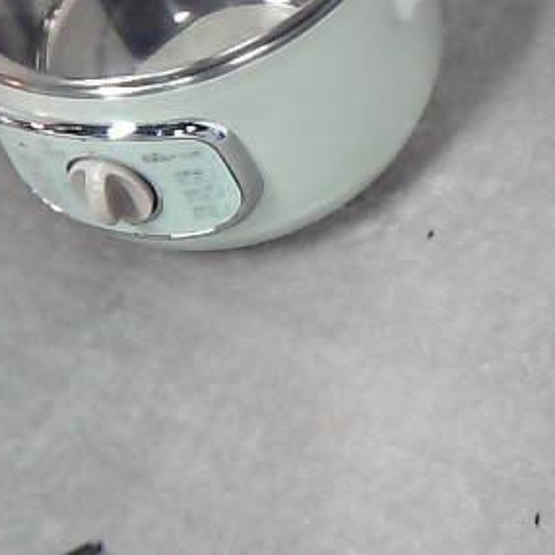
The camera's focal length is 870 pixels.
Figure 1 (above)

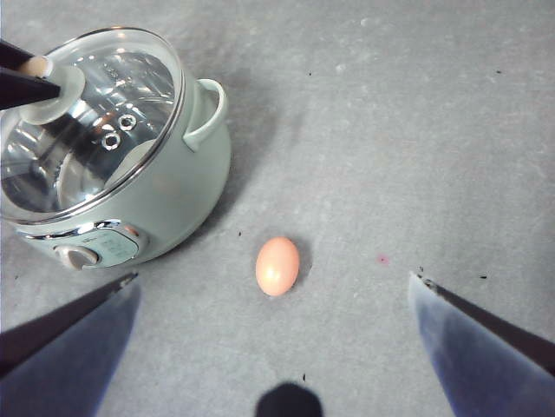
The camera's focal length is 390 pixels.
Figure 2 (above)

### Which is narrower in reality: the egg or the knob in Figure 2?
the knob

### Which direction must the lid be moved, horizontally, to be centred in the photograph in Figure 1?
right

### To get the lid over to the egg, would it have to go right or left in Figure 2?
right

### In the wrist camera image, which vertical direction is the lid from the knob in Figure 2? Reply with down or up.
up

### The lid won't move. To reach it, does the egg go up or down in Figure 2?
up

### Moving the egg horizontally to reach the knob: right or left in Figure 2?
left

